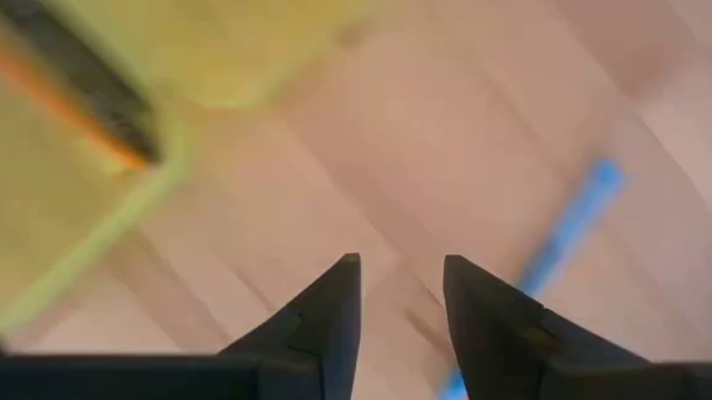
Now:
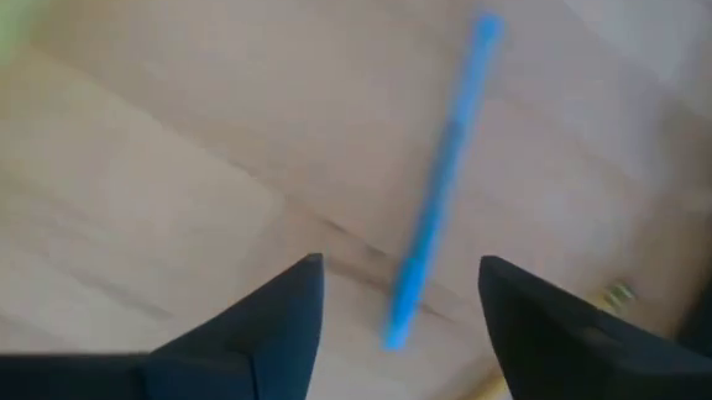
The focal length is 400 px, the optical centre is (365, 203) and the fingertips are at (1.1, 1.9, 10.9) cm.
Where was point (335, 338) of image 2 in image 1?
[404, 388]
